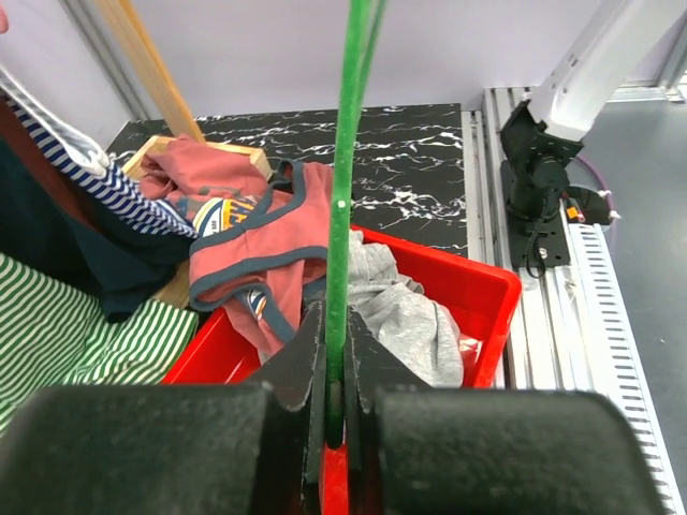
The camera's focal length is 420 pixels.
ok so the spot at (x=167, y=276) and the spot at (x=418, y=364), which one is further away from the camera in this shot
spot at (x=167, y=276)
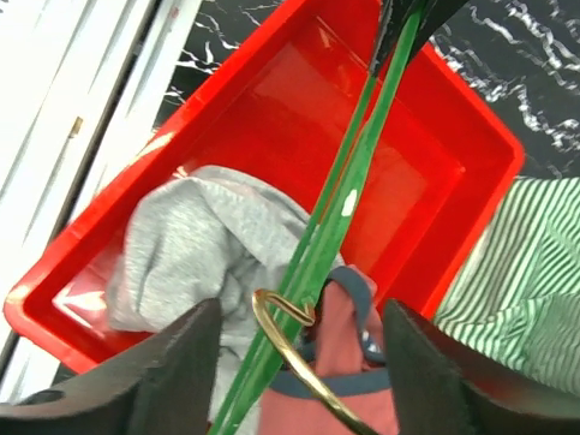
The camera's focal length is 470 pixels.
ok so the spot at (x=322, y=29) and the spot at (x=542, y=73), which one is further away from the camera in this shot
spot at (x=542, y=73)
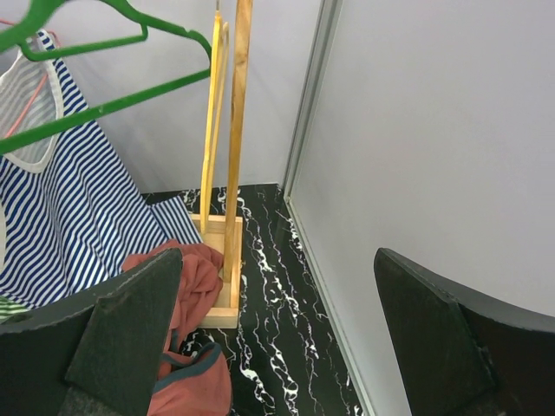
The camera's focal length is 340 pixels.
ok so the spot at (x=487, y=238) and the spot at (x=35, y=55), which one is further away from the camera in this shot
spot at (x=35, y=55)
